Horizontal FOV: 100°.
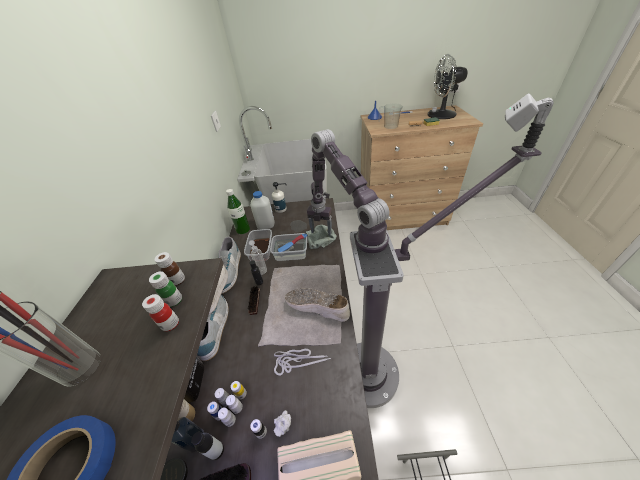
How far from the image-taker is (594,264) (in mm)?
2045

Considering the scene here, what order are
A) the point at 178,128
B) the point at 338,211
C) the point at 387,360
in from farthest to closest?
the point at 338,211 > the point at 387,360 > the point at 178,128

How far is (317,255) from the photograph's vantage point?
52.68 inches

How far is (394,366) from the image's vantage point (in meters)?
1.590

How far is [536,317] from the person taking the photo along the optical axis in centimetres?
179.5

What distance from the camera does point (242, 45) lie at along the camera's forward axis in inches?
74.49

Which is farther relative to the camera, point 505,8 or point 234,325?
point 505,8

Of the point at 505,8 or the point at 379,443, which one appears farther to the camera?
the point at 505,8

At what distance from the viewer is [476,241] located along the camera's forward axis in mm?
2364

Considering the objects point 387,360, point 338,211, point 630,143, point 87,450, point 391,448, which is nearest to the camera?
point 87,450

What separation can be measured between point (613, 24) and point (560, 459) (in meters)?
2.627

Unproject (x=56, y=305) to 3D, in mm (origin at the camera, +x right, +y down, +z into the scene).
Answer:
(-520, 129, 529)

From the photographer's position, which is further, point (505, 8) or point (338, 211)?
point (338, 211)

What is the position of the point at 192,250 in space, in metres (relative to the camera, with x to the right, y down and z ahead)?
(-0.520, 0.043, 1.093)

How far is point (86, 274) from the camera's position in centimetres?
60.2

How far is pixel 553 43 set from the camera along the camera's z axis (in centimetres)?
198.1

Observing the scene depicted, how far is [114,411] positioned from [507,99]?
9.742ft

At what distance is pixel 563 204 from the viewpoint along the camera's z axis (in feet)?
7.418

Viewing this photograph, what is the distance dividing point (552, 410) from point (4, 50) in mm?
2358

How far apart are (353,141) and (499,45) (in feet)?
4.048

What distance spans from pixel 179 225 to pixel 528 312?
2.182m

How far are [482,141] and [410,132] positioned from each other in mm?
1011

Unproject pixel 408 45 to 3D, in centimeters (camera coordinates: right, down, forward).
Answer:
(64.1, -140.9, 194.3)
